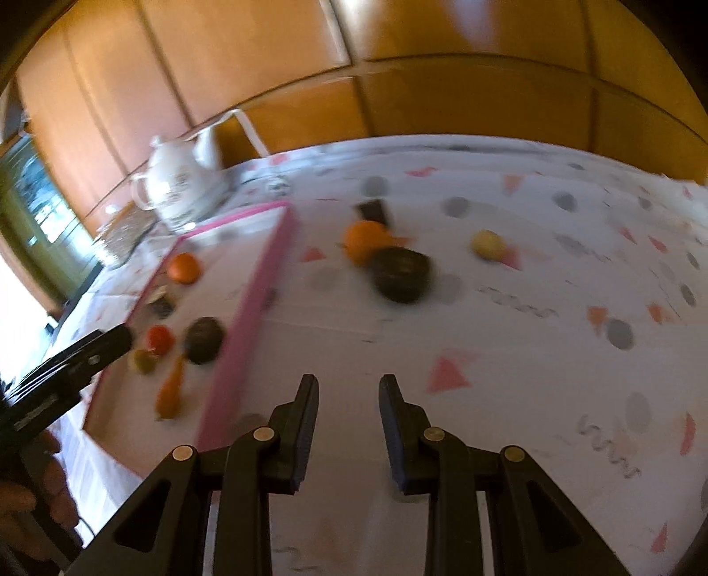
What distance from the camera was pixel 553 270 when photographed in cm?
18.2

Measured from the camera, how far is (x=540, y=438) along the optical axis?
0.114 m

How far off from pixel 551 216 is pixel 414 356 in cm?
21.9

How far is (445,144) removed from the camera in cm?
34.6

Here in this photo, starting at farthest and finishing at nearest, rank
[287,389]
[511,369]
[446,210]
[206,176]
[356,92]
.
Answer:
[206,176], [356,92], [446,210], [287,389], [511,369]

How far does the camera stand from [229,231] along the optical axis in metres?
0.323

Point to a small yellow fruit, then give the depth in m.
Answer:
(487, 244), 0.198 m

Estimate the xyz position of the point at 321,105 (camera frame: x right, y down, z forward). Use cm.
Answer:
(-4.4, -34.3, 36.5)

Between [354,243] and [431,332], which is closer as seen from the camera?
[431,332]

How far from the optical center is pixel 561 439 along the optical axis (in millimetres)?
108

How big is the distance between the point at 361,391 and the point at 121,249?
0.671m

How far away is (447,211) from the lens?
0.256m

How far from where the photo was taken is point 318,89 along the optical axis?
341mm

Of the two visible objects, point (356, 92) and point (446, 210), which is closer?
point (446, 210)

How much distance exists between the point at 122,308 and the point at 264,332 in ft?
1.071

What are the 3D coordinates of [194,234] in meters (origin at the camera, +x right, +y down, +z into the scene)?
(-0.217, -0.106, 0.332)

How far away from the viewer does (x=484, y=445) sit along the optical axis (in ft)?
0.403

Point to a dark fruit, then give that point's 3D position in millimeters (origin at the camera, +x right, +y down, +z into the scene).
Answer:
(401, 273), at (38, -25, 190)

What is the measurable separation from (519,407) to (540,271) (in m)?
0.120
